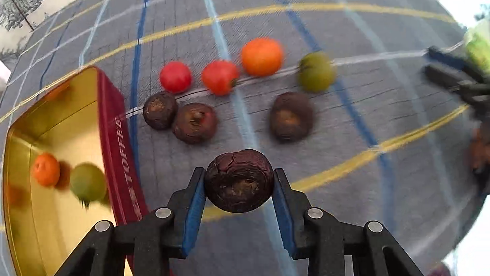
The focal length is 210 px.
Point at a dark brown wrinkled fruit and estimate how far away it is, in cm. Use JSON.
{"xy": [238, 180], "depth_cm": 10.2}
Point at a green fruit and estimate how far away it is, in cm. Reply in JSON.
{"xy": [315, 72], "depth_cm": 16.9}
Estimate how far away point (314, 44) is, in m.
0.223
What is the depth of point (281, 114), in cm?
15.8
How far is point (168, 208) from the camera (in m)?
0.079
